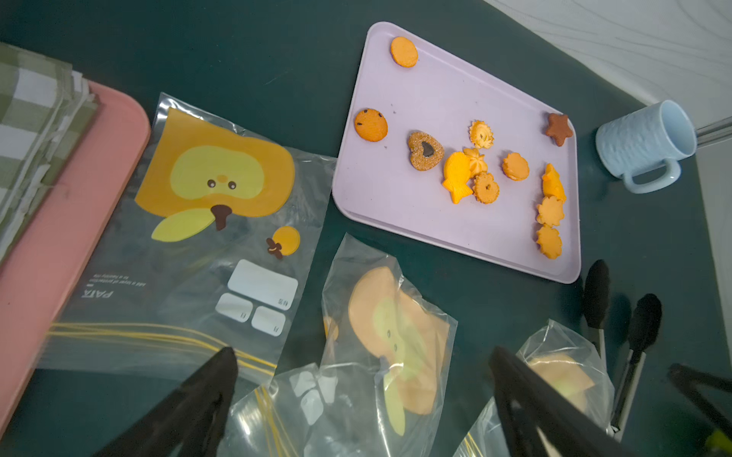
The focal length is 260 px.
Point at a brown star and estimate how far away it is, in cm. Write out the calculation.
Location: (560, 132)
Opposite edges: (557, 144), (562, 114)
Span in pixels = √((562 - 557)² + (144 - 114)²) = 30 px
Real span ≈ 4.8 cm
Distance = focal length × real span / span in pixels = 260 × 4.8 / 30 = 41.6 cm
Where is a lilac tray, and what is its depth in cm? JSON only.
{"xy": [433, 97], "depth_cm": 36.1}
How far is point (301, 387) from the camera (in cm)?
23.5
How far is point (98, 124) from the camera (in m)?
0.227
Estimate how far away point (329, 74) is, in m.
0.317
